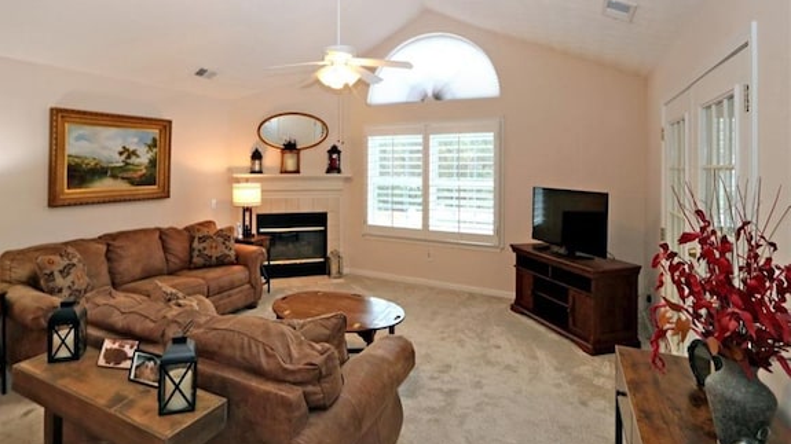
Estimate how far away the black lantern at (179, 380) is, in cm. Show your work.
Edge pixels: (177, 336), (177, 414)
Actual size ~ 26.9 cm
Size in the image = 414 - 336 = 78 px
Focal length ~ 440 px
Depth = focal length * actual size / size in the image = 440 * 26.9 / 78 = 151.7 cm
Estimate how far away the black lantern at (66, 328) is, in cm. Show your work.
Edge pixels: (66, 300), (66, 361)
Actual size ~ 26.8 cm
Size in the image = 361 - 300 = 61 px
Depth = focal length * actual size / size in the image = 440 * 26.8 / 61 = 193.3 cm
